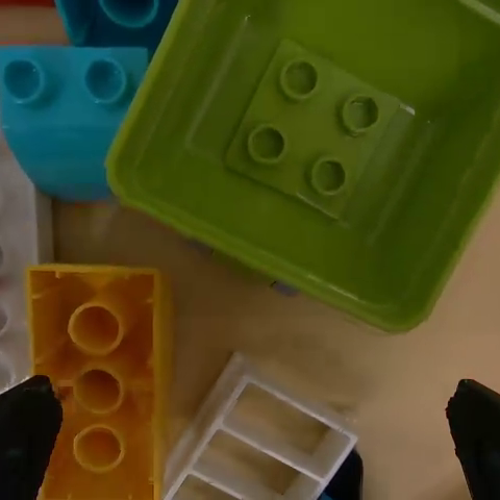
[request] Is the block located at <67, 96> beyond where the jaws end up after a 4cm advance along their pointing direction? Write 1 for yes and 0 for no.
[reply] 0
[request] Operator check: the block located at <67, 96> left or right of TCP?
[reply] left
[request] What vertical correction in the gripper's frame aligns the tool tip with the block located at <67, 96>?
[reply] up: 6.5cm
